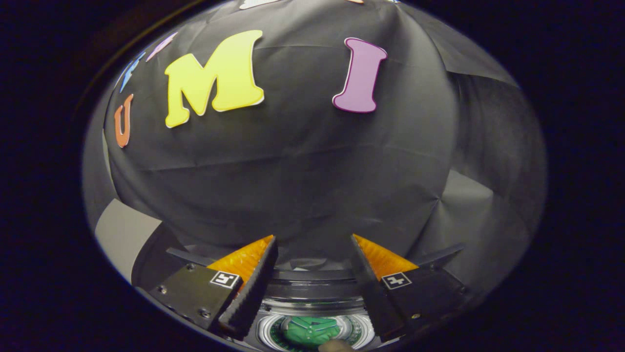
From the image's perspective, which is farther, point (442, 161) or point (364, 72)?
point (442, 161)

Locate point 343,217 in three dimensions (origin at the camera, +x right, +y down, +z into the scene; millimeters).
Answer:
(111, 187, 625)

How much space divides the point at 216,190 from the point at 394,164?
623 millimetres

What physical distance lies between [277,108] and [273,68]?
133 millimetres

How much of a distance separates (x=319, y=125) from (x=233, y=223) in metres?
0.558

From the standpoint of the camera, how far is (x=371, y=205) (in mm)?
585

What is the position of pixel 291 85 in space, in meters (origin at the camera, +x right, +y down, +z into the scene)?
(-0.064, -0.268, 0.329)

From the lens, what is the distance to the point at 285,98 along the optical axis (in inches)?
13.67

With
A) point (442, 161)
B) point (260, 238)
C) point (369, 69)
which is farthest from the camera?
point (260, 238)

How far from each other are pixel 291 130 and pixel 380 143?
0.900 feet

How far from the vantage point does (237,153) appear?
16.39 inches

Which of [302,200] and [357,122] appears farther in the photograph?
[302,200]

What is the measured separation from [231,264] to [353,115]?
45.1 cm

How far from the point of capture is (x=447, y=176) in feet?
1.297

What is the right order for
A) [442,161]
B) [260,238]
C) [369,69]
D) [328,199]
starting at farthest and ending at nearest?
[260,238] → [328,199] → [442,161] → [369,69]

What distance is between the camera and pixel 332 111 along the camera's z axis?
38.7 cm

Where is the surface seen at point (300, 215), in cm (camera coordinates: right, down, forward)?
(-6.4, 16.8, 59.4)

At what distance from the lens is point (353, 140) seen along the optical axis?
17.59 inches

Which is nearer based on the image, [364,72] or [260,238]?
[364,72]

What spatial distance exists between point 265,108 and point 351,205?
1.596ft

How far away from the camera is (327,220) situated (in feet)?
2.049

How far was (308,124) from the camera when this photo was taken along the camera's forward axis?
0.402m

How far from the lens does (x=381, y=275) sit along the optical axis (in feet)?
0.244
